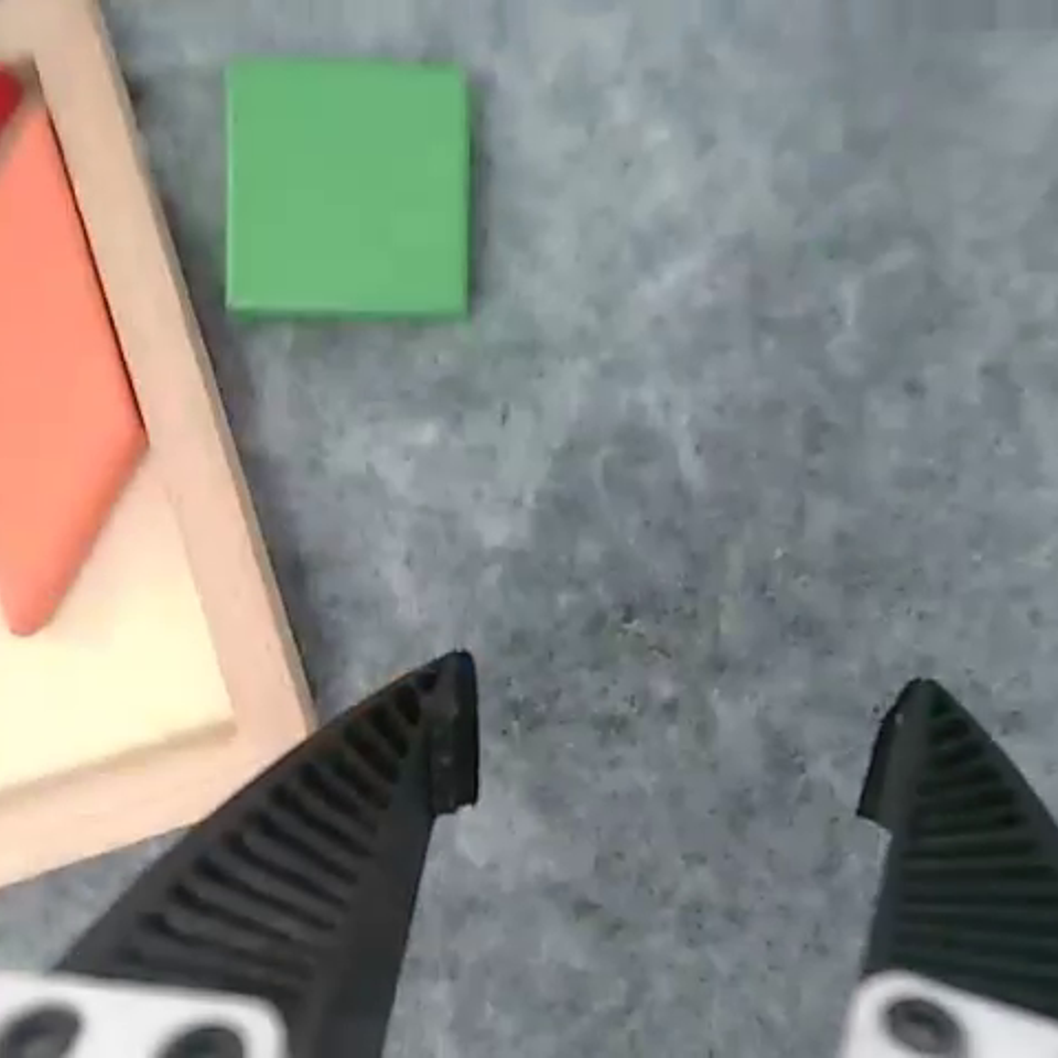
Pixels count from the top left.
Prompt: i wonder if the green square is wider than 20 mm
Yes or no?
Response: Yes.

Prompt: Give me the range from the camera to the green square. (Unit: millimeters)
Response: About 147 mm.

